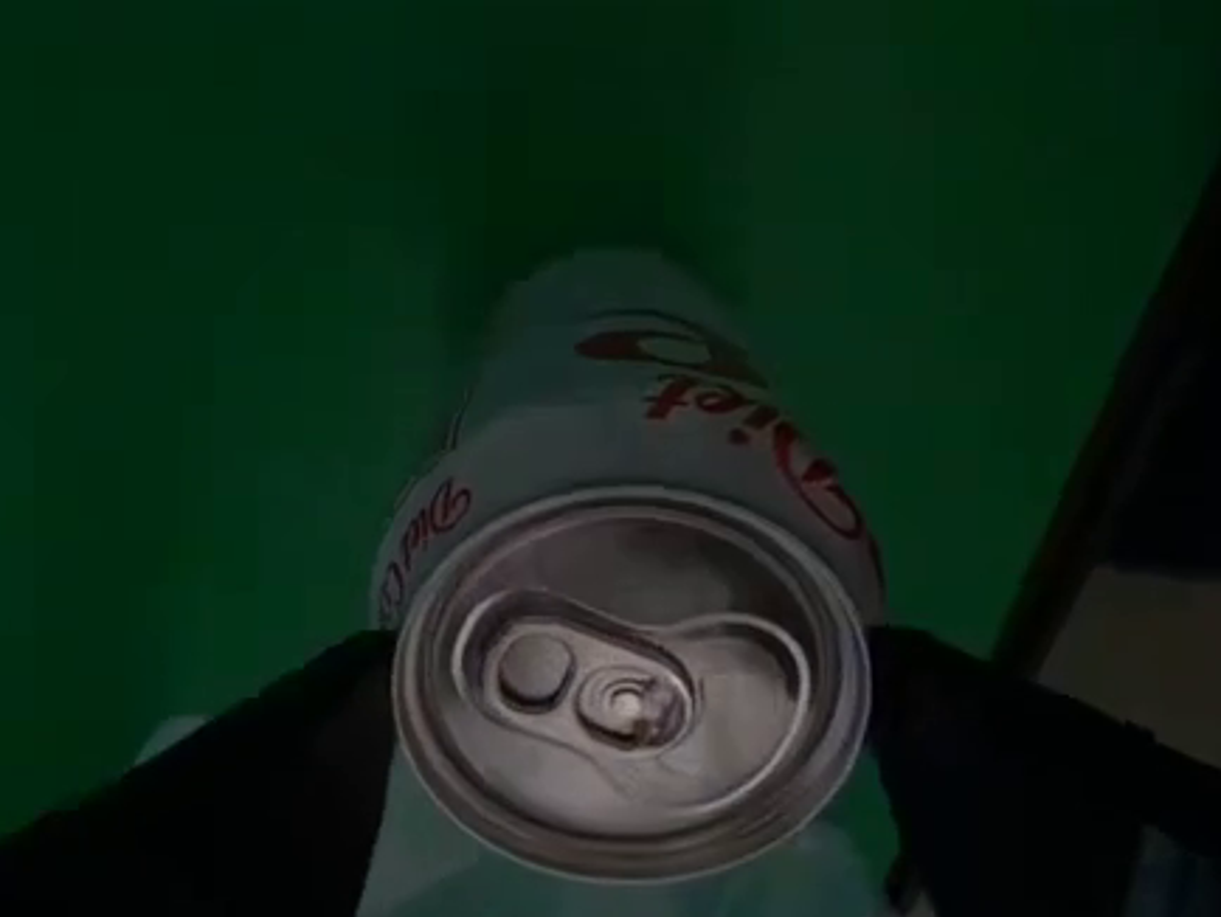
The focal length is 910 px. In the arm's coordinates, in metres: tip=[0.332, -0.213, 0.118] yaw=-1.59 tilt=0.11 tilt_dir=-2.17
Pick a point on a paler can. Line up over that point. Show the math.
Paler can: pixel (631, 586)
Spot straight below the gripper: (620, 674)
Gap right in the image: about 0.000 m
Gap up in the image: about 0.014 m
Image right, in the arm's axes = (cos(yaw), sin(yaw)) = (cos(-1.59), sin(-1.59)) = (-0.019, -1.000)
Image up, in the arm's axes = (-sin(yaw), cos(yaw)) = (1.000, -0.019)
Move = gap right * image right + gap up * image up = 0.000 * (-0.019, -1.000) + 0.014 * (1.000, -0.019) = (0.014, 0.000) m
Target = tip + move = (0.332, -0.213) + (0.014, 0.000) = (0.346, -0.213) m
Distance to move = sqrt(0.014^2 + 0.000^2) = 0.014 m
Lined up to begin with (within 0.02 m)? 0.014 < 0.02, so yes
